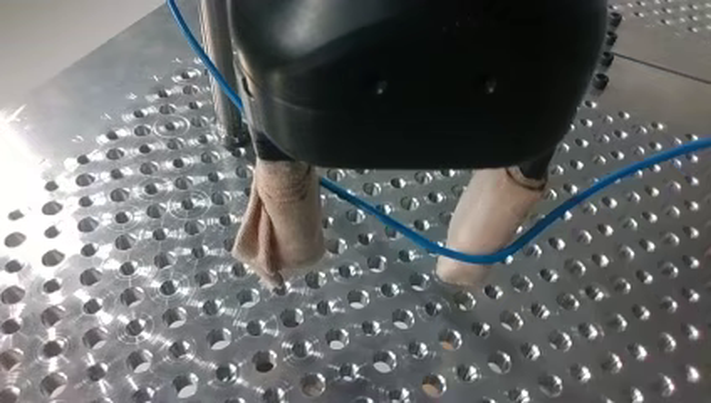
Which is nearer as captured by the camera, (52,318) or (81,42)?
(52,318)

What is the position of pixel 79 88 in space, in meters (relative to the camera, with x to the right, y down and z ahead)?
(-0.155, -0.071, 0.282)

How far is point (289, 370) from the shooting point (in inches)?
7.44

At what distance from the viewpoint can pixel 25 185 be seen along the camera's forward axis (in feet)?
0.770

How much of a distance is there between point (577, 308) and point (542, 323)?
1.9cm

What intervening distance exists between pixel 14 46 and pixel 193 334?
0.777 feet

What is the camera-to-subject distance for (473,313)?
0.692 feet

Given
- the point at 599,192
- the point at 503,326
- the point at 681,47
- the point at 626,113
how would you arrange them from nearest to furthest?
the point at 503,326
the point at 599,192
the point at 626,113
the point at 681,47

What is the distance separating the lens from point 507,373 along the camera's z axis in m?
0.195

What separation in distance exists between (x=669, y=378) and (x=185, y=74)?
285 mm

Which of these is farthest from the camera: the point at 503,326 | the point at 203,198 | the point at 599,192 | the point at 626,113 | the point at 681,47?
the point at 681,47

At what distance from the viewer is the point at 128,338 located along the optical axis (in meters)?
0.192

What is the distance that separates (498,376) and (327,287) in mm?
75

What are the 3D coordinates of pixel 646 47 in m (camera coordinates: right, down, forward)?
(0.202, -0.120, 0.362)

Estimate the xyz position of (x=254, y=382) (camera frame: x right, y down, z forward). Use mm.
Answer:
(-39, 60, 185)

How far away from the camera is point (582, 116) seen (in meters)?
0.303

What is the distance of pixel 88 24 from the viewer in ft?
1.084

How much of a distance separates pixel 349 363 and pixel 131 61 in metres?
0.226

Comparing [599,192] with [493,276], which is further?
[599,192]

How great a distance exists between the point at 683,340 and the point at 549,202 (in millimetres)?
83

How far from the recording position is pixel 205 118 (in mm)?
275

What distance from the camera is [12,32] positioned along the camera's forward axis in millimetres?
316

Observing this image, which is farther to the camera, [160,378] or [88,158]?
[88,158]
